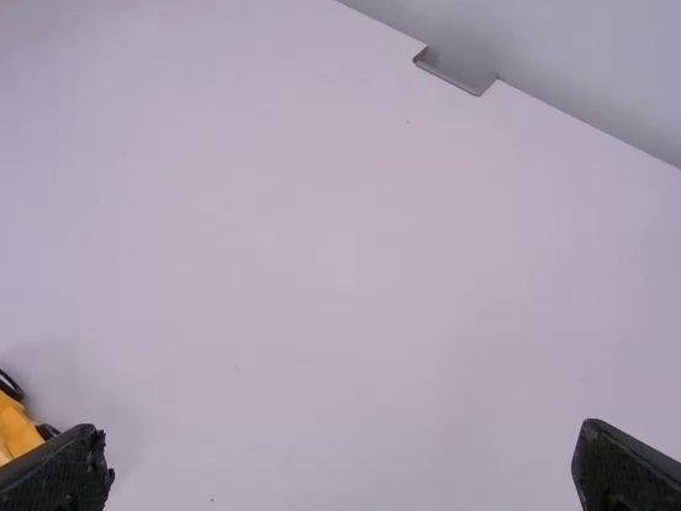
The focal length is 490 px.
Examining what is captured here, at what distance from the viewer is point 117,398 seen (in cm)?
23.5

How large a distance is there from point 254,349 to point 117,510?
0.309 ft

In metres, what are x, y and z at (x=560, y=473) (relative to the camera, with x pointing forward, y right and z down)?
(0.228, 0.106, 0.105)

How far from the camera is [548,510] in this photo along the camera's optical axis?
0.717ft

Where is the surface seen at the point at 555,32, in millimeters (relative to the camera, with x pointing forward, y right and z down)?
(363, 160, -165)

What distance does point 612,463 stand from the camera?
80 mm

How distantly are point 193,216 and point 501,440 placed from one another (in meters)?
0.215

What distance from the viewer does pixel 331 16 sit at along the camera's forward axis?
42.5 cm

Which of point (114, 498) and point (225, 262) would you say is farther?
point (225, 262)

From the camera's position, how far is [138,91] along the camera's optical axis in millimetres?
356

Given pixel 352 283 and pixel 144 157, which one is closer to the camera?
pixel 352 283

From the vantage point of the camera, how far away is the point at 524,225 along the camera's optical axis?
0.311 metres

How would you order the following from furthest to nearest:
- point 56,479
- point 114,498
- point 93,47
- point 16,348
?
point 93,47, point 16,348, point 114,498, point 56,479

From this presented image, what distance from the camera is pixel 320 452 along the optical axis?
227mm

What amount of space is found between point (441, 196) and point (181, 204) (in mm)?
166

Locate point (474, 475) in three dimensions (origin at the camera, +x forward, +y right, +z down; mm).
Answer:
(225, 63, 104)

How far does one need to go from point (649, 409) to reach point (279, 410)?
0.192m

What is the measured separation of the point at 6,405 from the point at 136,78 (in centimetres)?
25.2

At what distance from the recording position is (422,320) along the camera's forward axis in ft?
0.882

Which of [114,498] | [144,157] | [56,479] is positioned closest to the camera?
[56,479]

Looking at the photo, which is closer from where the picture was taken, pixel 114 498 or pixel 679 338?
pixel 114 498

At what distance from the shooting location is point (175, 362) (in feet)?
0.809

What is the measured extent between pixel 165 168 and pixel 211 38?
5.62 inches
